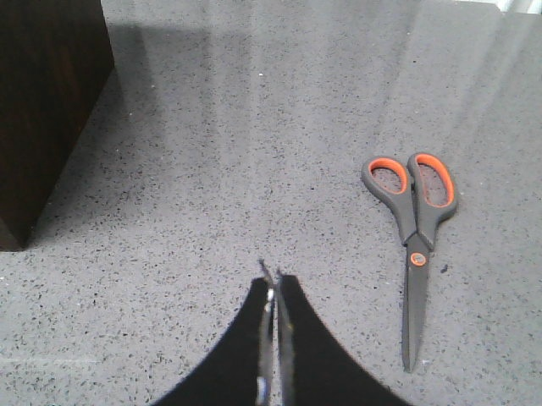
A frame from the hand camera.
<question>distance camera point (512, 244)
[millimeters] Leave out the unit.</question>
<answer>326</answer>
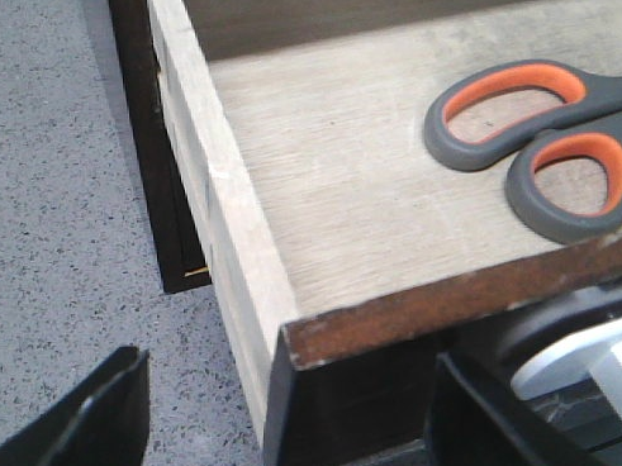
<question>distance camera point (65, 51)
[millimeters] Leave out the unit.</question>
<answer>457</answer>
